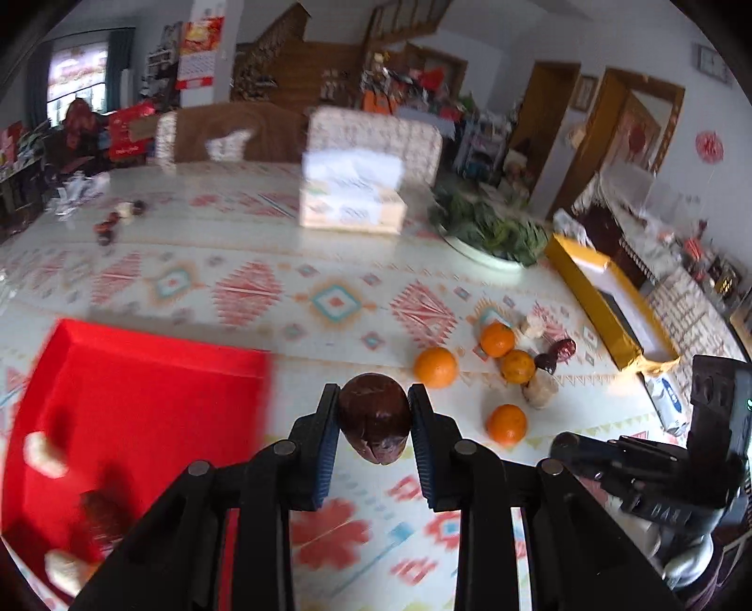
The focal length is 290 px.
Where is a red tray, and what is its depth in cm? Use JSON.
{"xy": [168, 414], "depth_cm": 16.5}
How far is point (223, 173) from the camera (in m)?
0.485
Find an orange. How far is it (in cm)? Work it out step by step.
Position in the image: (434, 368)
Edges: (426, 349), (445, 386)
Span in the image = sqrt((445 - 426)^2 + (386 - 349)^2) = 42 px
Real span: about 3.4 cm
Distance from the camera = focal length * real span / span in the image = 290 * 3.4 / 42 = 23.5 cm
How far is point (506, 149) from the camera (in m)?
3.156
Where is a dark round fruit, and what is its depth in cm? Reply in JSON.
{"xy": [374, 419], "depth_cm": 10.2}
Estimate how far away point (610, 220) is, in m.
1.207
